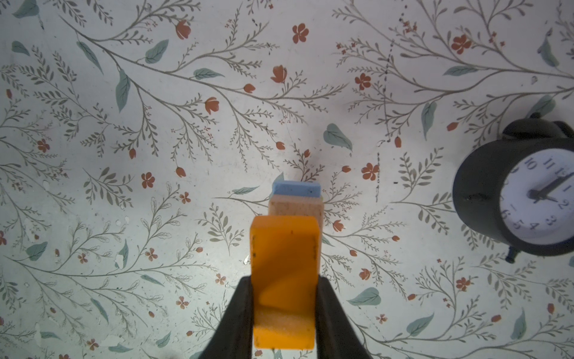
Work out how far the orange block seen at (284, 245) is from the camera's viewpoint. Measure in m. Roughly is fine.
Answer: 0.08 metres
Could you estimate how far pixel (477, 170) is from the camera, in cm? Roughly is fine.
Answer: 17 centimetres
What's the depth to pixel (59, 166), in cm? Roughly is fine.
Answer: 23 centimetres
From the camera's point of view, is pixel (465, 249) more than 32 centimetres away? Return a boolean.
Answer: False
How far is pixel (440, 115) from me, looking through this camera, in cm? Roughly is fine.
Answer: 19 centimetres
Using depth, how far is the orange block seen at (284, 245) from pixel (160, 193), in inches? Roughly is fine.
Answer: 8 inches
